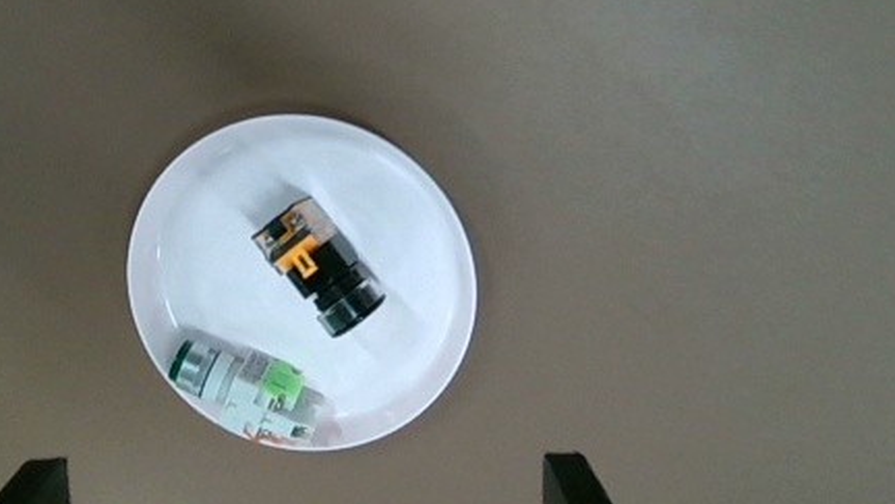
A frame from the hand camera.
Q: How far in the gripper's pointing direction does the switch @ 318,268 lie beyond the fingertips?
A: 230 mm
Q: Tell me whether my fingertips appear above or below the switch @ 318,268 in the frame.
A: below
